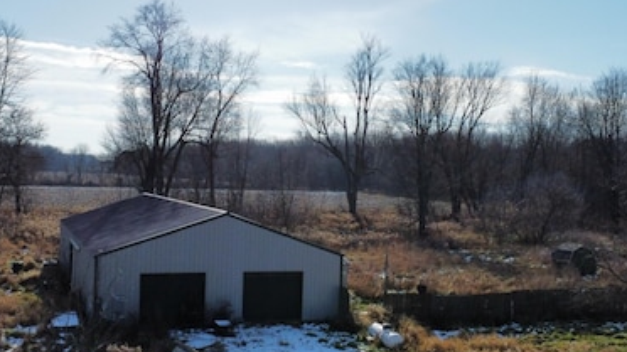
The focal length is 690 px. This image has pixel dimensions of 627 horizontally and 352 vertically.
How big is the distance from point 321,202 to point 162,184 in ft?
79.6

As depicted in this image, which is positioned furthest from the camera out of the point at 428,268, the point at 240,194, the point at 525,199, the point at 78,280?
the point at 240,194

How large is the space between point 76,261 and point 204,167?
33076mm

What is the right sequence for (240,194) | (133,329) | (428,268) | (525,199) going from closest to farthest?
(133,329) < (428,268) < (525,199) < (240,194)

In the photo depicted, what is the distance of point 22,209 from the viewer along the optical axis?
4954 centimetres

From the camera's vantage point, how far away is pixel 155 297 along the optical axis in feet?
61.5

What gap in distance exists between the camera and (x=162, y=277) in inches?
741

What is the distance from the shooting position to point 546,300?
22007 mm

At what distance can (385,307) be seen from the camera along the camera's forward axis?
21102 millimetres

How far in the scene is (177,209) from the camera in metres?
24.0

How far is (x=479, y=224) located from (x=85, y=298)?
3086 centimetres

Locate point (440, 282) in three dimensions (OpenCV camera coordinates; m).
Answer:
(4.74, 3.95, 25.90)

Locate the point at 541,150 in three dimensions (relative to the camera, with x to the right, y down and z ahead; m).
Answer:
(20.50, -2.27, 62.29)

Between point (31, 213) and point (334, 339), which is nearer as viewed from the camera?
point (334, 339)

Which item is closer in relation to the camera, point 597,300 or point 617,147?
point 597,300

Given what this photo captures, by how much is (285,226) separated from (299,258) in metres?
22.7

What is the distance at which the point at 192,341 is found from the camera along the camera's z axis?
17.3 metres

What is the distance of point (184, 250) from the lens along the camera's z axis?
19139mm

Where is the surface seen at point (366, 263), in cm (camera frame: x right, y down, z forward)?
(232, 383, 3038)

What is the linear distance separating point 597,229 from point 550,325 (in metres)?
28.7

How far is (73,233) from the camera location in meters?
24.7

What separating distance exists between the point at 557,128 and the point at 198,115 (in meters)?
33.6

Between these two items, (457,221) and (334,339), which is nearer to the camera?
(334,339)
